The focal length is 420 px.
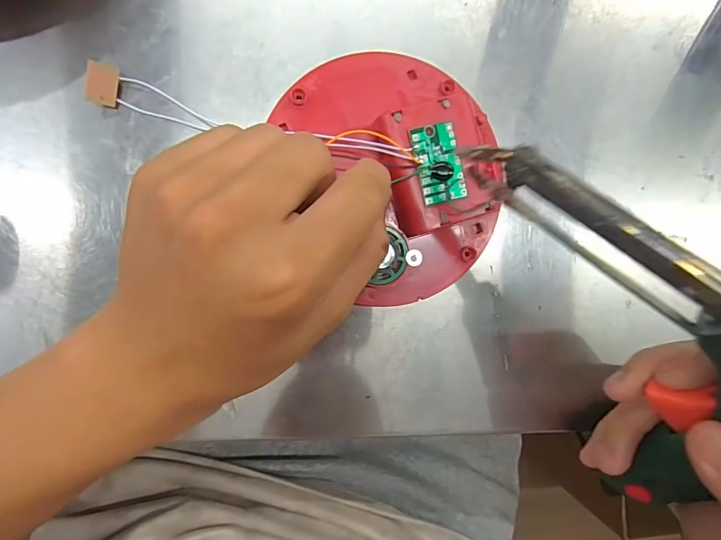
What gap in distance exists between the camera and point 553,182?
0.14m

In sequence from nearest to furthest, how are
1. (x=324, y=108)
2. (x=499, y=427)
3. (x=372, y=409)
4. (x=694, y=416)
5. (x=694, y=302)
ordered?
(x=694, y=302)
(x=694, y=416)
(x=324, y=108)
(x=499, y=427)
(x=372, y=409)

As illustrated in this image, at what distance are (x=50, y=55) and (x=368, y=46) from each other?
0.622ft

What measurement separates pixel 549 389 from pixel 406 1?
0.26 meters

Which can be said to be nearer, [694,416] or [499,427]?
[694,416]

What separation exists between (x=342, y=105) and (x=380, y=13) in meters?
0.05

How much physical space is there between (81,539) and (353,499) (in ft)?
0.60

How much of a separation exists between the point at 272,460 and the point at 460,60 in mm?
297

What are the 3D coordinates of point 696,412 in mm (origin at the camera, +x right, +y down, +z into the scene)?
(131, 55, 161)

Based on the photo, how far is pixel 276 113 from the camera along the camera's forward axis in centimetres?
19.8

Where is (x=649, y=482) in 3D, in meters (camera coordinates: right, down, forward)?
(0.143, 0.105, 0.205)

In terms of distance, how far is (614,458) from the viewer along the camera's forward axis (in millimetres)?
193

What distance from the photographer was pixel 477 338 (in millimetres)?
328

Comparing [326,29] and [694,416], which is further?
[326,29]

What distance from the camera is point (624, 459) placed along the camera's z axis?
19.2cm

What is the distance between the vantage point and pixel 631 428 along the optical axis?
0.19 metres

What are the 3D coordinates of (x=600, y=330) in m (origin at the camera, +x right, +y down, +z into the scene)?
(0.151, 0.038, 0.262)

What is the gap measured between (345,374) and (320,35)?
1.192 feet

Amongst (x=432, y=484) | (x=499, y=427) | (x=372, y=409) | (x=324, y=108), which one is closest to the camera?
(x=324, y=108)

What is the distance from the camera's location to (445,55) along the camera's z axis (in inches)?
8.61

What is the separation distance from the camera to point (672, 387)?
0.557ft

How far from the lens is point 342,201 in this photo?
5.37 inches

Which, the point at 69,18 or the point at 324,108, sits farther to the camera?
the point at 69,18
